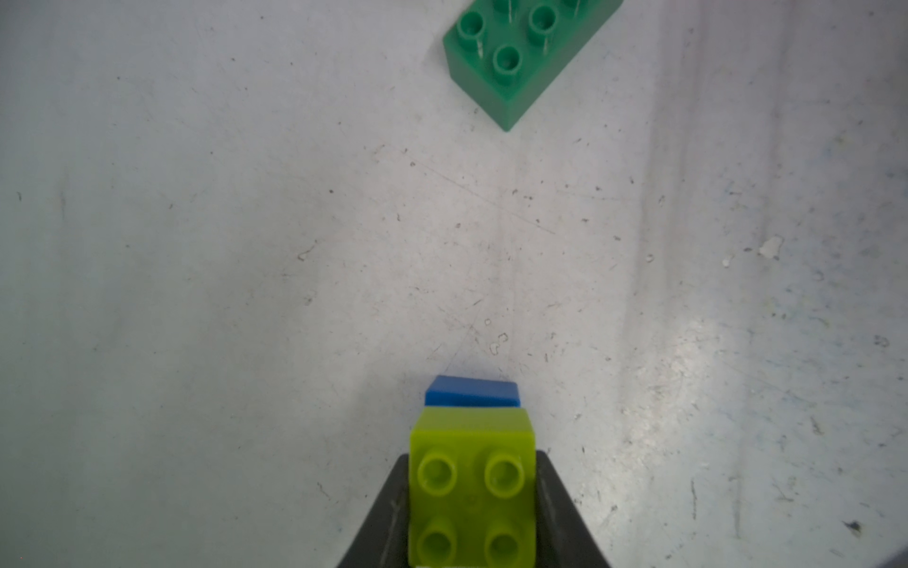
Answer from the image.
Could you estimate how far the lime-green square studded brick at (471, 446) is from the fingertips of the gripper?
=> 0.027 m.
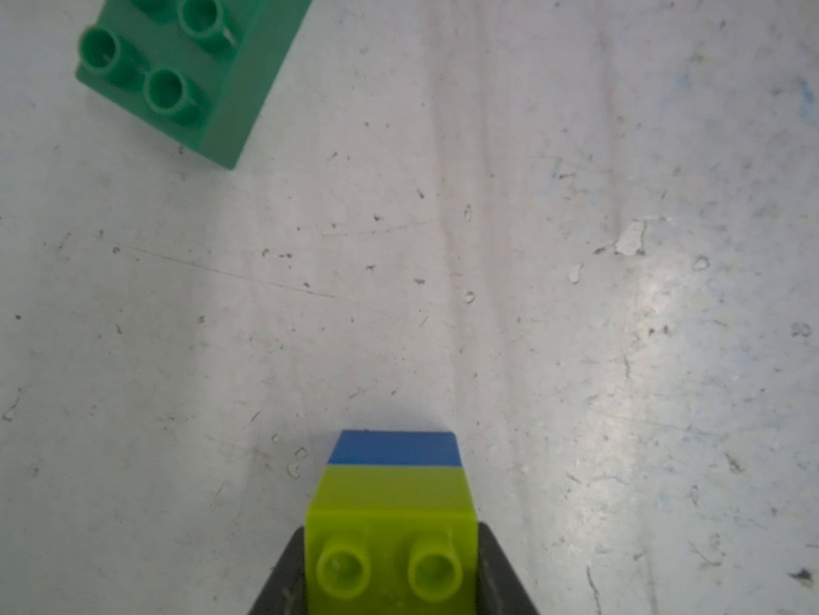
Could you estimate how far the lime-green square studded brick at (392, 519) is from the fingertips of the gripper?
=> 0.030 m.
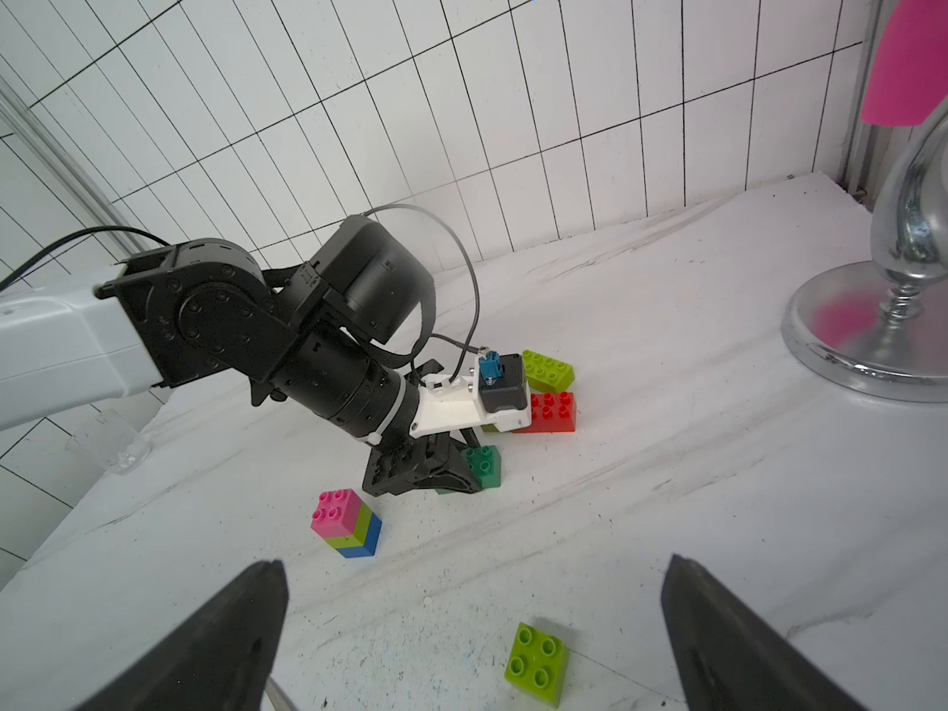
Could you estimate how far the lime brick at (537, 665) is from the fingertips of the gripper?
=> 0.209 m.
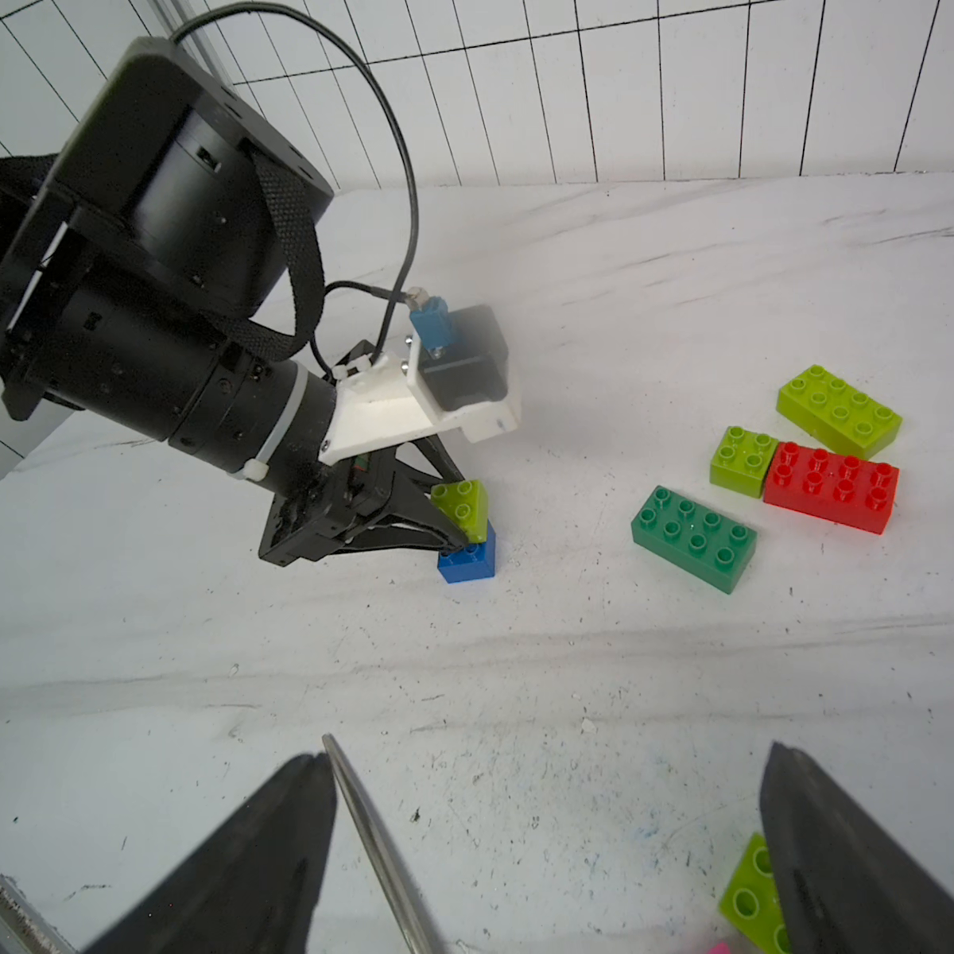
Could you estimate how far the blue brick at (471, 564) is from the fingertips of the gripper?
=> 0.239 m.
